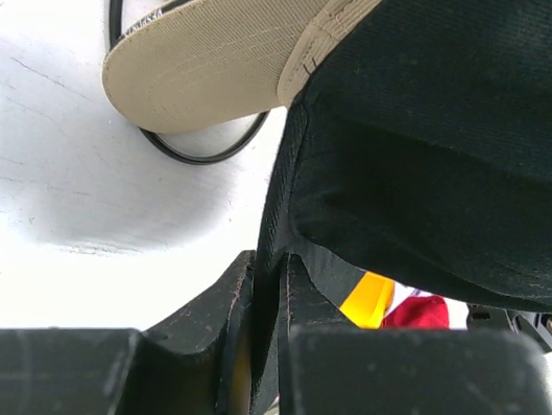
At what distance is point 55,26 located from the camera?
0.164 meters

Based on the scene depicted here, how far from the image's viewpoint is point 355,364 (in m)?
0.032

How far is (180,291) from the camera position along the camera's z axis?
0.903ft

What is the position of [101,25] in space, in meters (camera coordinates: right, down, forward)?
(-0.075, -0.079, 0.179)

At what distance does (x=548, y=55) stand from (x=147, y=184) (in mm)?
194

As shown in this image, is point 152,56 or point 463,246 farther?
point 152,56

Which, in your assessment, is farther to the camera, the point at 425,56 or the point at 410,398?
the point at 425,56

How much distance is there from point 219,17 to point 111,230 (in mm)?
140

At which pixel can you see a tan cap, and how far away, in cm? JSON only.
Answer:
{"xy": [200, 61], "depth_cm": 13.4}

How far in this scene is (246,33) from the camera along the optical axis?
11.4 cm

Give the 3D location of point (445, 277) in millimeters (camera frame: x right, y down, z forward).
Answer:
(59, 24, 141)

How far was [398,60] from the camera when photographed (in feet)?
0.301

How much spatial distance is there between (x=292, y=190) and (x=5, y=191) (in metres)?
0.119

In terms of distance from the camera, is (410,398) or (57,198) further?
(57,198)

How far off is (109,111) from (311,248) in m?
0.117

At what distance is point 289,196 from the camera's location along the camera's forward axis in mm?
127

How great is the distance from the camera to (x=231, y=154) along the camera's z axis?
27.6cm

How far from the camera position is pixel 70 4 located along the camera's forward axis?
0.166m
